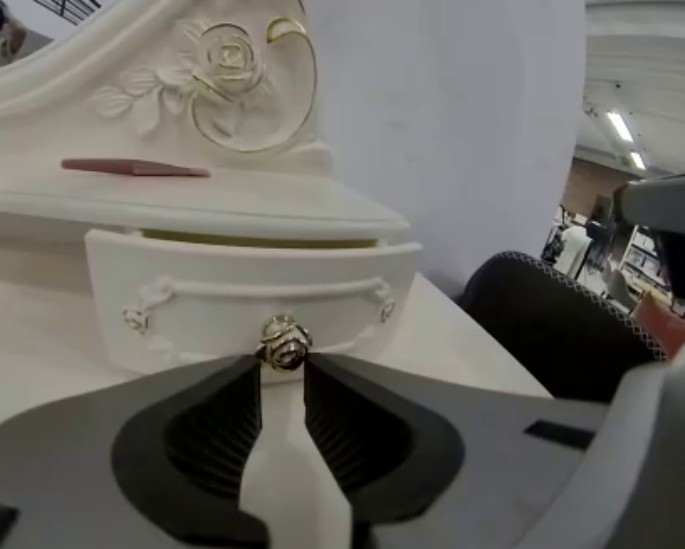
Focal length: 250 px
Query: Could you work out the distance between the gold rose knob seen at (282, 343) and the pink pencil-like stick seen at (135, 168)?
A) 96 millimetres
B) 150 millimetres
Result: B) 150 millimetres
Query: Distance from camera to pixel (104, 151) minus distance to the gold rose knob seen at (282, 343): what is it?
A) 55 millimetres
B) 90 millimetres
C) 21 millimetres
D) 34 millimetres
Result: D) 34 millimetres
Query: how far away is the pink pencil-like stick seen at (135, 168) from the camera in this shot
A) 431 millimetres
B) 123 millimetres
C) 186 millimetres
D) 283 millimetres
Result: B) 123 millimetres
